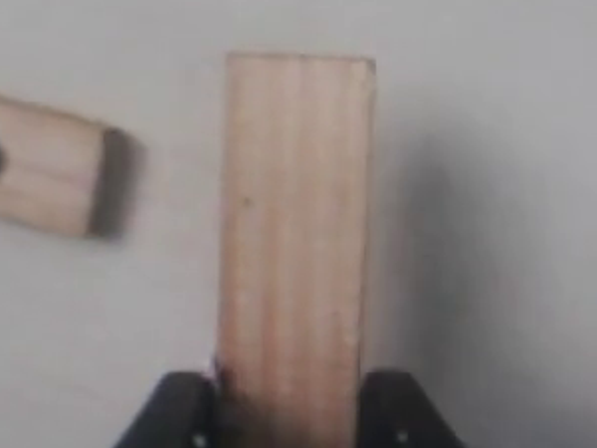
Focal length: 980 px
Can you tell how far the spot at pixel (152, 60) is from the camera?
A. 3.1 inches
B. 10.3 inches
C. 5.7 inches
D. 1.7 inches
C.
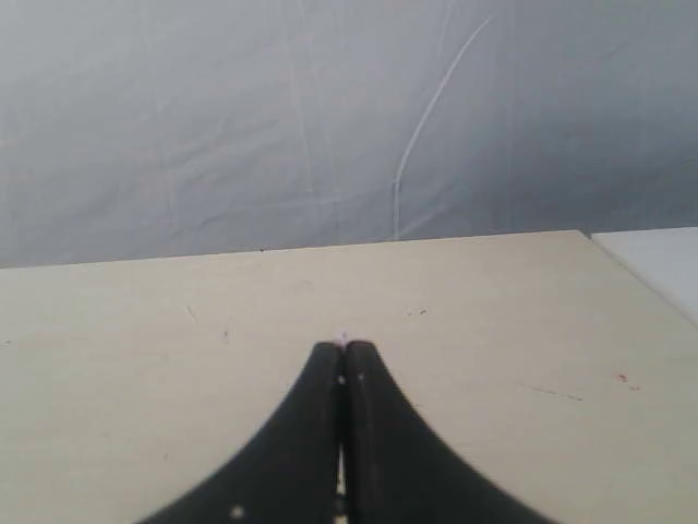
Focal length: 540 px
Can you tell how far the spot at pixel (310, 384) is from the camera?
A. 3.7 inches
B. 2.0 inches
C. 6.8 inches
A.
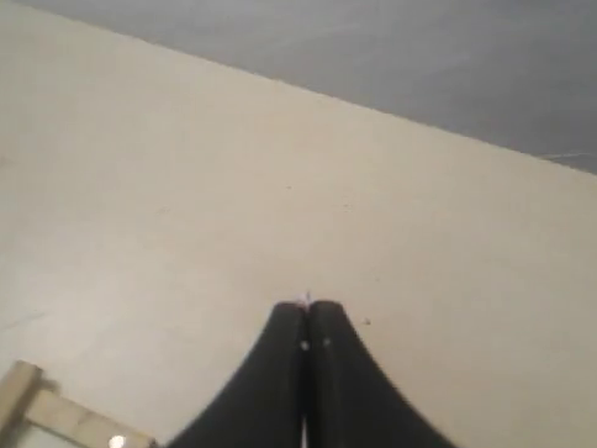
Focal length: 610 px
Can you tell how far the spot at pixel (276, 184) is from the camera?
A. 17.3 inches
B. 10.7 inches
A.
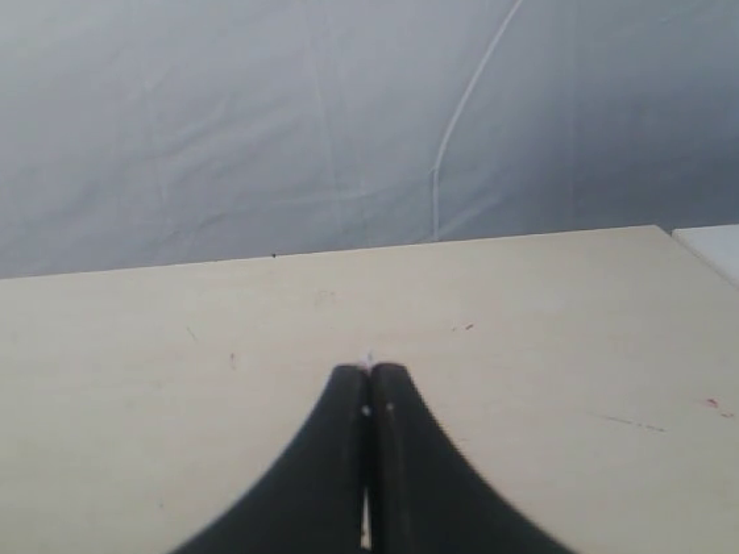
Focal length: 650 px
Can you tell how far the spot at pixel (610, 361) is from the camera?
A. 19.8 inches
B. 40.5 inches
A.
